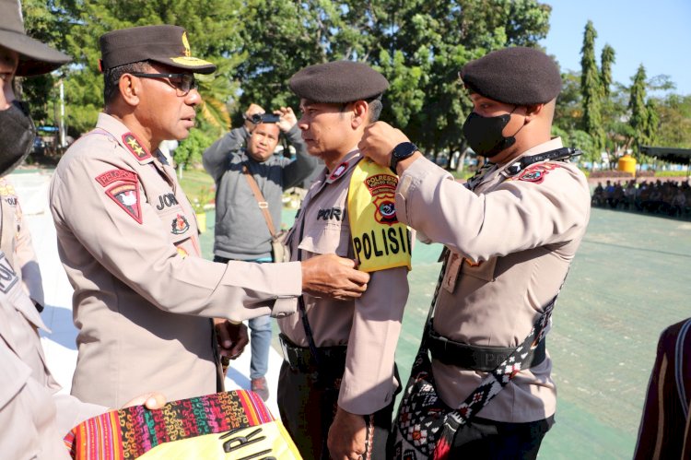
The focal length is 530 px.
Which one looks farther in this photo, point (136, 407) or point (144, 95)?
point (144, 95)

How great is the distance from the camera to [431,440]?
177 centimetres

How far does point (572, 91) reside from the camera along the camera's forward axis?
45.0 meters

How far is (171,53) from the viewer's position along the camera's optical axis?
204cm

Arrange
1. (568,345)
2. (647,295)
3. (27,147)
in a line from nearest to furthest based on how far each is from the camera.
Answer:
(27,147) < (568,345) < (647,295)

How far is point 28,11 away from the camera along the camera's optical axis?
24.7 m

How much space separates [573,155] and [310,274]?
0.98 metres

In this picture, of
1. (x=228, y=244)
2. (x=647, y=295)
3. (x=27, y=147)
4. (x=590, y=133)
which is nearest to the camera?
(x=27, y=147)

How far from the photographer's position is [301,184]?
4.59m

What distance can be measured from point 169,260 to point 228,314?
0.86 ft

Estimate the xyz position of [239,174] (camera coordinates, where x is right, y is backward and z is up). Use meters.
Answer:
(-0.86, -4.29, 0.45)

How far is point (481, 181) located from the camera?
6.68 ft

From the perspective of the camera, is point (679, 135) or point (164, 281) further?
point (679, 135)

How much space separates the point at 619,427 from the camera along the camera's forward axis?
11.6 ft

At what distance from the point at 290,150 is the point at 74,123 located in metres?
27.8

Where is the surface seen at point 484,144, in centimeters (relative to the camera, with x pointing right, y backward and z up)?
(49, -189, 31)

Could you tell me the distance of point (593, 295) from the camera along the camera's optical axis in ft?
22.6

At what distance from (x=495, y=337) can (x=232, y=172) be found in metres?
3.03

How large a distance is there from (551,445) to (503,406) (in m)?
1.90

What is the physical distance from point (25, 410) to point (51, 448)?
133 mm

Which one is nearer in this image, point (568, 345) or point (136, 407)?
point (136, 407)

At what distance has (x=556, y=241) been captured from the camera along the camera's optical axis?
5.40ft

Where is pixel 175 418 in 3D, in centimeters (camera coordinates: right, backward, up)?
(-43, -135, -48)
